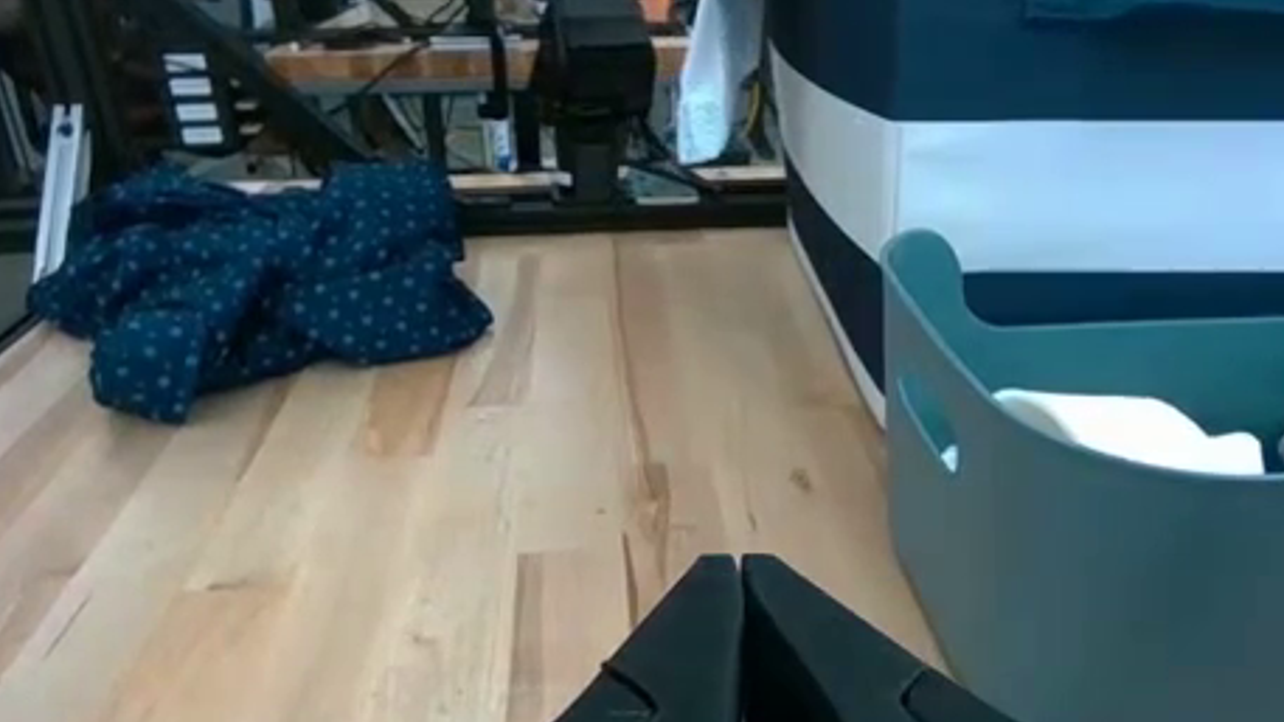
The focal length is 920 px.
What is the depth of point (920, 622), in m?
0.338
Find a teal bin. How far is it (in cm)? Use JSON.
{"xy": [1175, 611], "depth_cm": 23.7}
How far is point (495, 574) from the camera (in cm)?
36.5
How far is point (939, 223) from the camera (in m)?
0.380
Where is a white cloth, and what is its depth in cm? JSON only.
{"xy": [726, 21], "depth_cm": 50.3}
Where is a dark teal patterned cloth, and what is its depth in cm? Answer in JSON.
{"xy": [220, 285], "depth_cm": 47.3}
